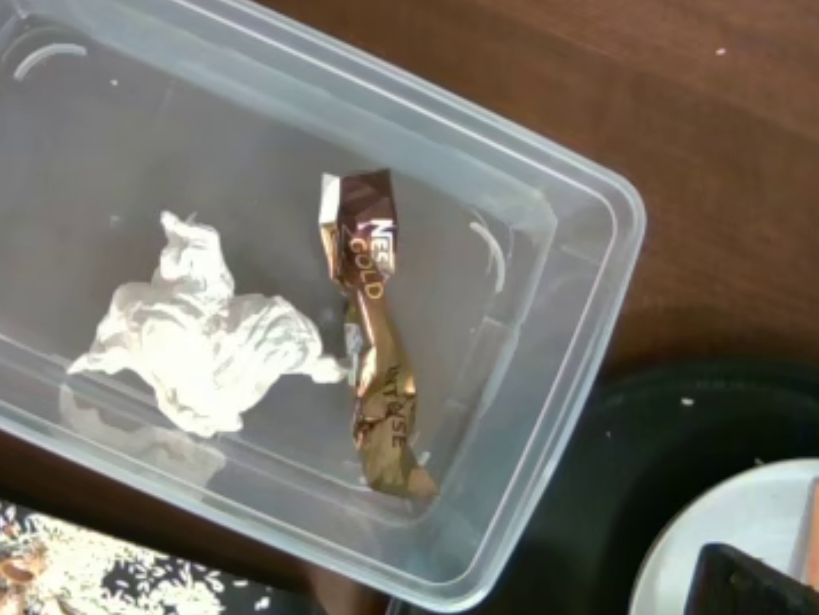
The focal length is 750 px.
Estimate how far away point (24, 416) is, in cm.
29.5
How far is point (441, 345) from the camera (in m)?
0.389
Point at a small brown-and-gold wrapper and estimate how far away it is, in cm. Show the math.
Pixel: (359, 209)
Opposite edges: (351, 176), (399, 494)
Size in pixels = √((399 - 351)² + (494 - 176)²) = 322 px
Physical size ≈ 15.1 cm
Depth = focal length · physical size / size in pixels = 750 · 15.1 / 322 = 35.2 cm
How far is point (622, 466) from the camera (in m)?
0.393
